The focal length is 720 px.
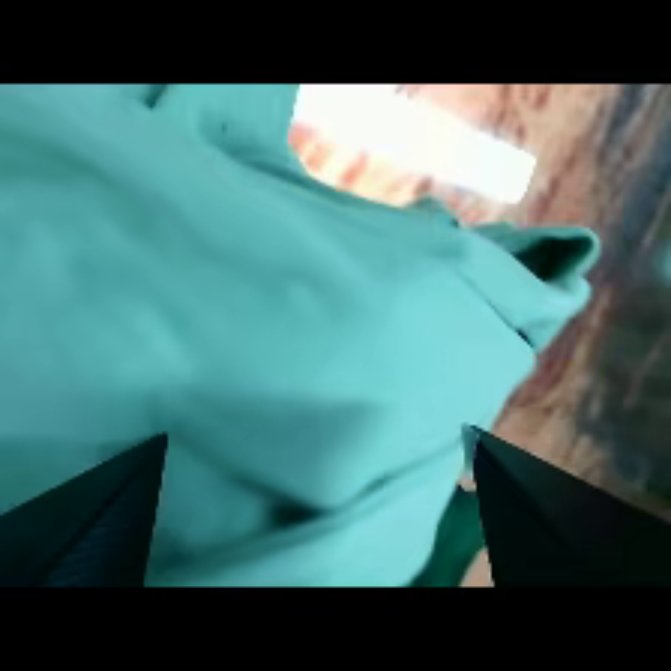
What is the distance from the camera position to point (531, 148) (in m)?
0.295

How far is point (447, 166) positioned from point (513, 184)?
0.033 metres

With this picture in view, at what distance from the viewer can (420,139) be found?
0.276 m

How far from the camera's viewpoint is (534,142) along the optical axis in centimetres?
29.5

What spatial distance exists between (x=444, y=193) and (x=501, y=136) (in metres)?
0.033

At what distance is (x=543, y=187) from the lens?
0.996ft

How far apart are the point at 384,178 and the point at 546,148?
7.5 cm

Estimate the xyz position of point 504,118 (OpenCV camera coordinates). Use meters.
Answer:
(0.076, -0.091, 0.286)

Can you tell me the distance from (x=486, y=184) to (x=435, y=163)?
0.085ft

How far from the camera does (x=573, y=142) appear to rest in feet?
0.989

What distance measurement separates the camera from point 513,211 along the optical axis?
0.302 metres

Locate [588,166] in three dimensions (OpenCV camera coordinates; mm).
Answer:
(118, -78, 308)

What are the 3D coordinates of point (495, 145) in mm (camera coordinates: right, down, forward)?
(73, -81, 289)

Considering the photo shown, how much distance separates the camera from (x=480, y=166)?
0.289 meters

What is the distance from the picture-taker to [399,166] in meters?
0.276

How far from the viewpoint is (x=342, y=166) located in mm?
268
